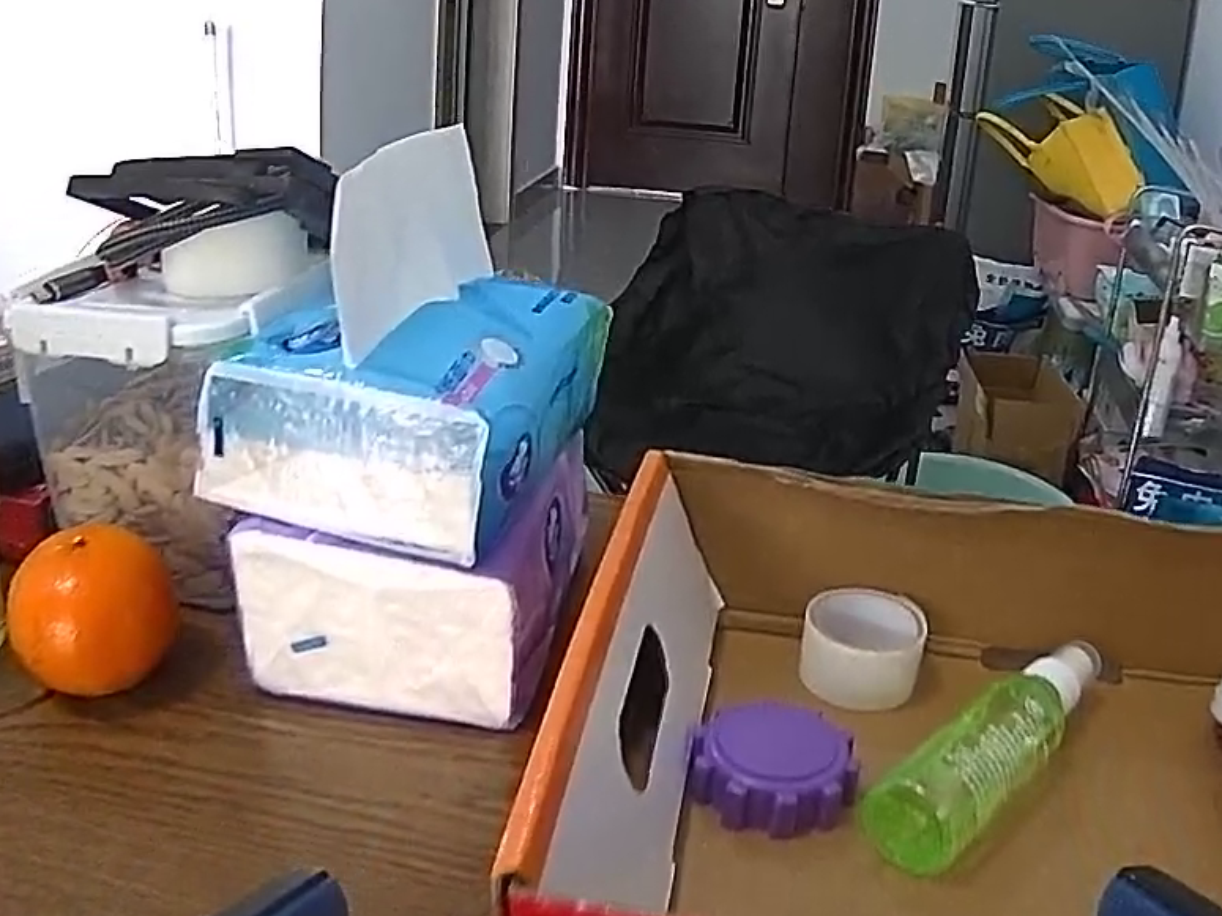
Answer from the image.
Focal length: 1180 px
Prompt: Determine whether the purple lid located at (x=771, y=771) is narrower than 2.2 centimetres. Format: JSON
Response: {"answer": false}

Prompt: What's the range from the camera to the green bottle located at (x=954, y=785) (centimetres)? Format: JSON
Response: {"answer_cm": 34}

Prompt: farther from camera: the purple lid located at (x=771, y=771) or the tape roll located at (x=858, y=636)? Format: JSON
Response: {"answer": "tape roll"}

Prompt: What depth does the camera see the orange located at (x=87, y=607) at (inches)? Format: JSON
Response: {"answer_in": 14}

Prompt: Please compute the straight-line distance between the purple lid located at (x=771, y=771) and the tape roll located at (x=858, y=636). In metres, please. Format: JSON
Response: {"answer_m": 0.10}

